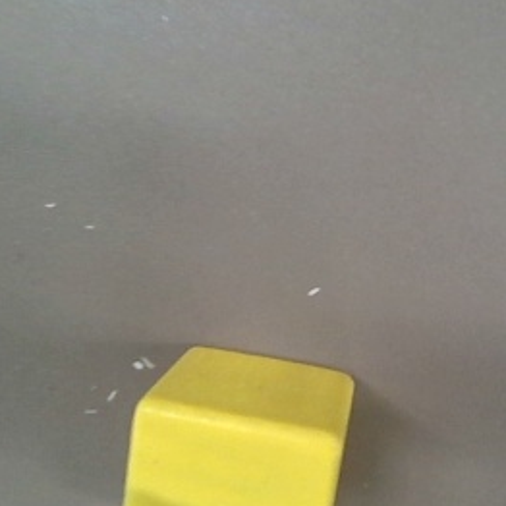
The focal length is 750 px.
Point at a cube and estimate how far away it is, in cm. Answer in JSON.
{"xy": [236, 481], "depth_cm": 17.2}
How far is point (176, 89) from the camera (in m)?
0.205
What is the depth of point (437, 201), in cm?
20.5
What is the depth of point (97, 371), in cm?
22.2
